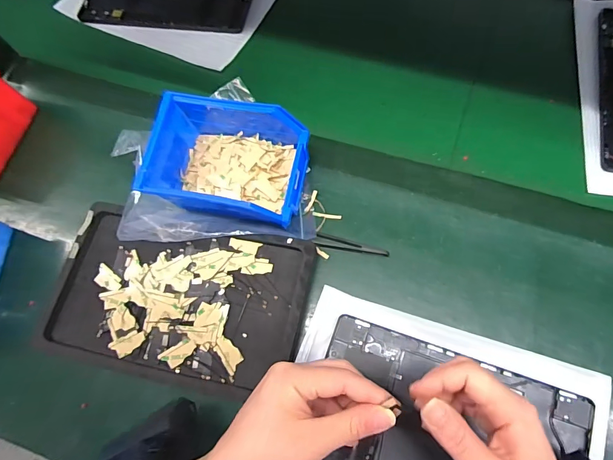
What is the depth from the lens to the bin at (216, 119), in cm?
37.4
